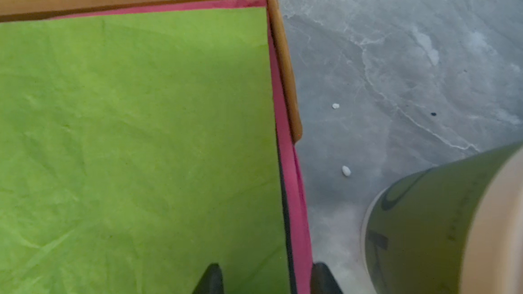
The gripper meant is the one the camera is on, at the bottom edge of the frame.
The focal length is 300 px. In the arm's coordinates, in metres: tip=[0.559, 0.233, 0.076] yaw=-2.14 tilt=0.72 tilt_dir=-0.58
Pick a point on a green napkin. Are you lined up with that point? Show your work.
Green napkin: pixel (63, 168)
Going straight down, the gripper lands at: (269, 271)
Error right in the picture: about -0.078 m
Error up in the picture: about 0.032 m
Picture right, in the arm's axes = (cos(yaw), sin(yaw)) = (cos(-2.14), sin(-2.14)) = (-0.539, -0.842)
Picture up, in the arm's axes = (-sin(yaw), cos(yaw)) = (0.842, -0.539)
Move = error right * picture right + error up * picture up = -0.078 * (-0.539, -0.842) + 0.032 * (0.842, -0.539) = (0.069, 0.048) m
Target = tip + move = (0.559, 0.233) + (0.069, 0.048) = (0.628, 0.281) m
Length of the move = sqrt(0.069^2 + 0.048^2) = 0.084 m
Lined up (within 0.02 m)? 0.084 >= 0.02, so no
